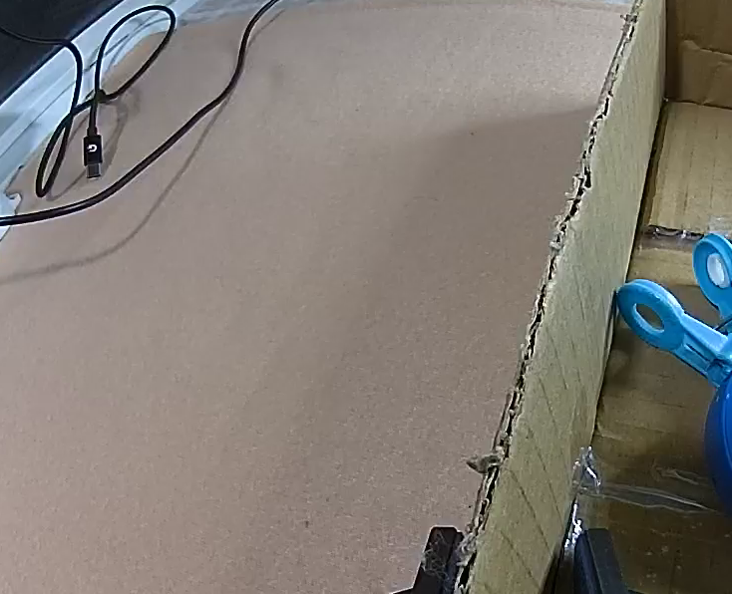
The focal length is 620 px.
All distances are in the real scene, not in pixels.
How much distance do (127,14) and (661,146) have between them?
1.450ft

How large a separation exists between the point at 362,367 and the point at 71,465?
0.354 ft

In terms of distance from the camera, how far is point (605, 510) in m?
0.122

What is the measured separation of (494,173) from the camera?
0.212 m

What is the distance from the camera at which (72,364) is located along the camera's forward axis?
0.217 meters

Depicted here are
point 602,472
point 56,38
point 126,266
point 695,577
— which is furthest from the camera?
point 56,38

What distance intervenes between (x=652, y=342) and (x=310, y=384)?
0.095 meters

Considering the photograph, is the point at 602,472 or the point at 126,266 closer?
the point at 602,472

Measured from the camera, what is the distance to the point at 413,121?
0.247 m

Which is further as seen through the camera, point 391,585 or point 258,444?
point 258,444

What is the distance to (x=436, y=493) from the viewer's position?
0.143 m

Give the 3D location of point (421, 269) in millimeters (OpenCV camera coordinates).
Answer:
(17, -9, 191)

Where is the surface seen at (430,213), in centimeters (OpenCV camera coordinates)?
(2.1, -2.8, 20.6)

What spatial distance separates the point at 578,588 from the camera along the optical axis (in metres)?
0.091

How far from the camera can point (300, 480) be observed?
15.7cm

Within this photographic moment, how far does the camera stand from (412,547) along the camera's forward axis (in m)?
0.136

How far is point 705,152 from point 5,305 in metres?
0.306

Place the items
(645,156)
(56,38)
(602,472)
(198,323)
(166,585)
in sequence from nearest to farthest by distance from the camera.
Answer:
(602,472)
(166,585)
(645,156)
(198,323)
(56,38)

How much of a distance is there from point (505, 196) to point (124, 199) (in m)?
0.182

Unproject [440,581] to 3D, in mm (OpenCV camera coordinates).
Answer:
(10, 45, 90)

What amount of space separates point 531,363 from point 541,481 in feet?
0.075

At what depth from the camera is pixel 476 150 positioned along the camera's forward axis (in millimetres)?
223

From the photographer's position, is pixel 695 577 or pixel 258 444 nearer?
pixel 695 577
